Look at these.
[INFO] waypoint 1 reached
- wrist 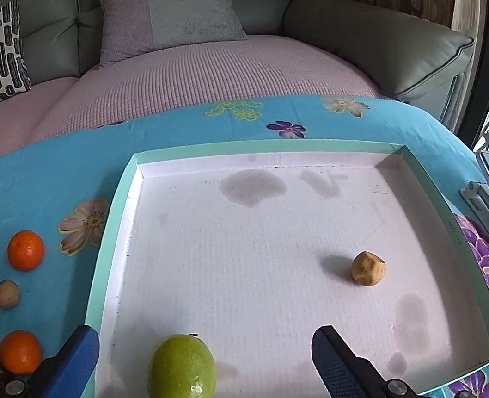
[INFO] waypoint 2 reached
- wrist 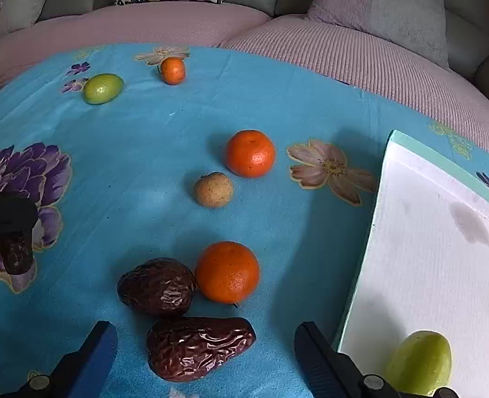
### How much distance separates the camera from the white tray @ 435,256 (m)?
0.188

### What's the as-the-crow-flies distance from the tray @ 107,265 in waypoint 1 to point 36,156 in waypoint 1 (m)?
0.288

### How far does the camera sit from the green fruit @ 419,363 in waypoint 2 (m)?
0.105

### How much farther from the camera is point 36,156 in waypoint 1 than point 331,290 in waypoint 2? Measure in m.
0.175

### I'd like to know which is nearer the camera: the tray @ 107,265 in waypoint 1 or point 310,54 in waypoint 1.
tray @ 107,265 in waypoint 1

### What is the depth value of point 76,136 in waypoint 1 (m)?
0.370

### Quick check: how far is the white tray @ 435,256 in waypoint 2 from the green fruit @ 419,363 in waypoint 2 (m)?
0.111

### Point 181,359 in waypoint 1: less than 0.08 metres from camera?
Nope

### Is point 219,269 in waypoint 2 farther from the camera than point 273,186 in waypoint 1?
Nope

